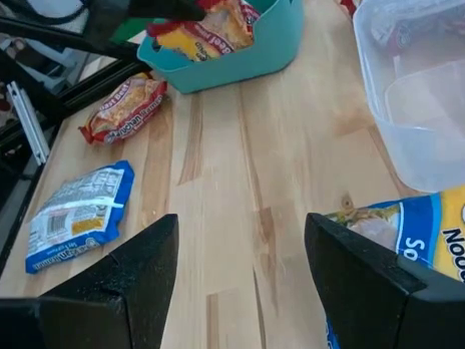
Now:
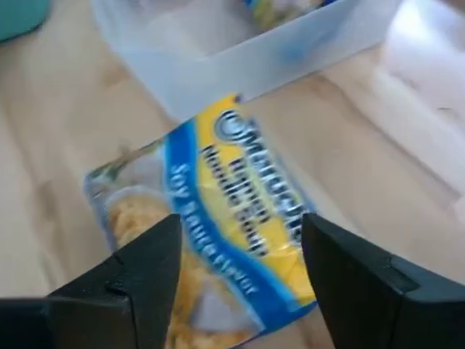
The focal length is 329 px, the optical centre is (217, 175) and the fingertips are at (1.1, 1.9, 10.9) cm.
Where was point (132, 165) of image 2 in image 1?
[364, 224]
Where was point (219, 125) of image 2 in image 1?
out of view
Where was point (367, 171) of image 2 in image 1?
out of view
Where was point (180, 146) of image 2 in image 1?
[420, 220]
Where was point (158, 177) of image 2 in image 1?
[391, 244]
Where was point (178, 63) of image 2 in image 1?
[440, 142]
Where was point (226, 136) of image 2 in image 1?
out of view
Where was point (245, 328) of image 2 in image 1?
out of view
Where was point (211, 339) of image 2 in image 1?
out of view
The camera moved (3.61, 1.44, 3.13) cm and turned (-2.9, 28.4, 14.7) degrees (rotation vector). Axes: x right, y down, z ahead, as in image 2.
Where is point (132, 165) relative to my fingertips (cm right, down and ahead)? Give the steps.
Same point in image 1: (364, 224)
Lens distortion: small
With the camera's turn undone = (364, 224) rotated by (2.9, -28.4, -14.7) degrees = (198, 188)
Disparity in x = 198 − 132 = 66 px
Pixels from centre = 198 − 217 = -19 px
Depth = (focal length × move right − pixels from centre × move ahead) / disparity = (329 × 3.61 − (-19) × 3.13) / 66 = (1187.69 − (-59.47)) / 66 = 1247.16 / 66 = 18.9 cm
Right of the camera = (x − centre x) × depth / focal length = (132 − 217) × 18.9 / 329 = -4.9 cm
Down from the camera = (y − centre y) × depth / focal length = (165 − 175) × 18.9 / 329 = -0.6 cm
Offset = (right, down, depth) − fingertips = (-4.9, -0.6, 18.9) − (1.1, 1.9, 10.9) = (-6.0, -2.5, 8.0) cm
Between the fingers? no
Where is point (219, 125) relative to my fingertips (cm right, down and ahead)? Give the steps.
Same point in image 1: out of view, so can't triangulate
Depth by eye ≈ 18.6 cm
Right of the camera = (x − centre x) × depth / focal length = (219 − 217) × 18.6 / 329 = 0.1 cm
Down from the camera = (y − centre y) × depth / focal length = (125 − 175) × 18.6 / 329 = -2.8 cm
Offset = (right, down, depth) − fingertips = (0.1, -2.8, 18.6) − (1.1, 1.9, 10.9) = (-1.0, -4.7, 7.7) cm
Between the fingers? no
